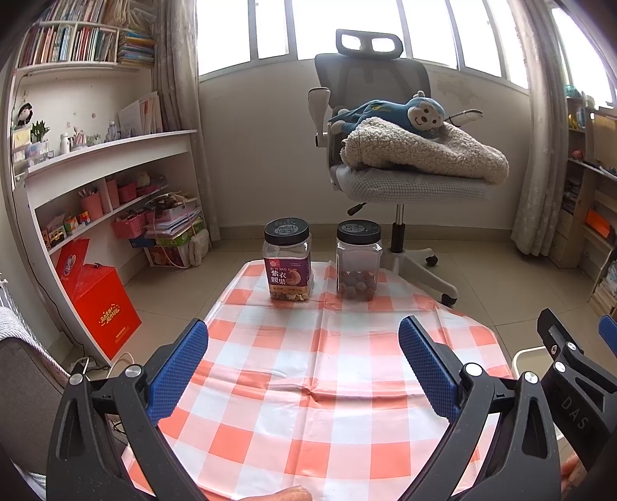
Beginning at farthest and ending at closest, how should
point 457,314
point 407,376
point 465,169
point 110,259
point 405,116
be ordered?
point 110,259, point 405,116, point 465,169, point 457,314, point 407,376

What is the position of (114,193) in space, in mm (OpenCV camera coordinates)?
(-950, -312, 882)

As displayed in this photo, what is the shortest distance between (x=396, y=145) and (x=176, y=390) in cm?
59.9

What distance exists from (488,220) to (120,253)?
2315mm

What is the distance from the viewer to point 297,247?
0.474 m

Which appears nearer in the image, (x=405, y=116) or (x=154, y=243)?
(x=405, y=116)

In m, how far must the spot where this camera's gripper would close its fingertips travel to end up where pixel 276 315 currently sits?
0.384

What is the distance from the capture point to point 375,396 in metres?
0.309

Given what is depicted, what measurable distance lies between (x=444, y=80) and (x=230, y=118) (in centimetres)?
126.3

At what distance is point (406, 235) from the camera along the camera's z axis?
1.353 metres

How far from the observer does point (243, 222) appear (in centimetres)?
146.8

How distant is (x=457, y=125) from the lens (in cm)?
67.7

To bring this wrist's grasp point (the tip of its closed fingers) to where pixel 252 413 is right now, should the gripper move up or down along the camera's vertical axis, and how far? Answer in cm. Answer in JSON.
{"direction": "down", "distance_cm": 20.5}

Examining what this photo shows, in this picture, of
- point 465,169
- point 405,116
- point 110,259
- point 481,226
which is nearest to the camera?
point 465,169

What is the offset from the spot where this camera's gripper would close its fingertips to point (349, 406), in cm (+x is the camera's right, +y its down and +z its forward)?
(6.9, 19.2, 17.0)

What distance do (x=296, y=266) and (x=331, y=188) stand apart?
92.5 centimetres

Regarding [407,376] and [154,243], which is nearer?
[407,376]

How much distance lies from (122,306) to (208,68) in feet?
4.570

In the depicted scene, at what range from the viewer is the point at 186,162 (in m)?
1.203

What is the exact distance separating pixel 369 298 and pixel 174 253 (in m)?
1.125

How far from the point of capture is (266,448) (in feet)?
0.806

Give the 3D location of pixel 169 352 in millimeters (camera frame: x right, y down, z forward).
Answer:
(-54, 39, 79)

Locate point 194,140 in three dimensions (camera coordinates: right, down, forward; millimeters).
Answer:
(-622, -656, 1139)

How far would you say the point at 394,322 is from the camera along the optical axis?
44.6cm

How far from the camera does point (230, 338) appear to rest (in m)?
0.441

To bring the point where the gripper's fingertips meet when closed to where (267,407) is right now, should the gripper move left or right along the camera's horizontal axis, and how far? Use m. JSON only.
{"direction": "left", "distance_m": 0.056}
